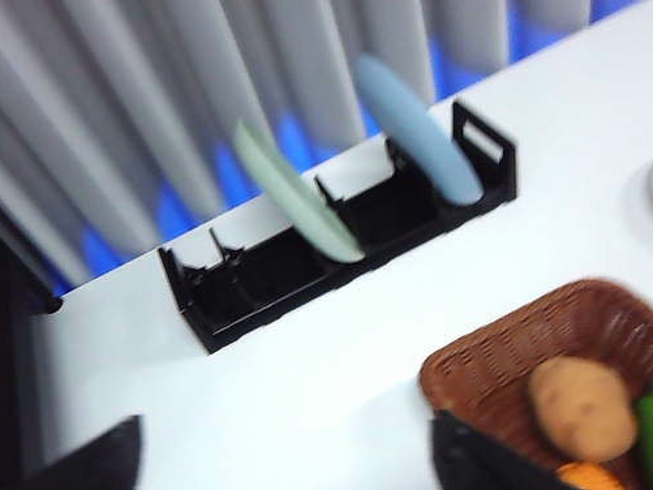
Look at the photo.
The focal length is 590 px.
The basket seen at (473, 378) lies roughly 435mm from the fingertips.
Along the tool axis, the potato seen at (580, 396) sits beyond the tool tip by 280mm.
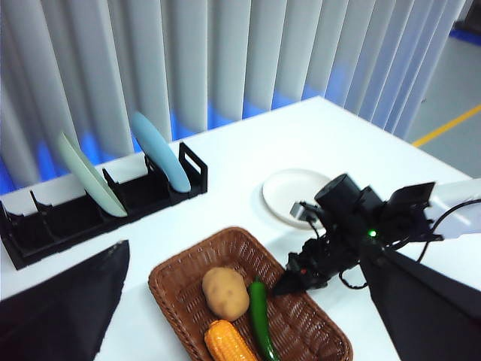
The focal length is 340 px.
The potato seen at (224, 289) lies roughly 440mm from the fingertips.
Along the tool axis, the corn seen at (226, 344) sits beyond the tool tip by 260mm.
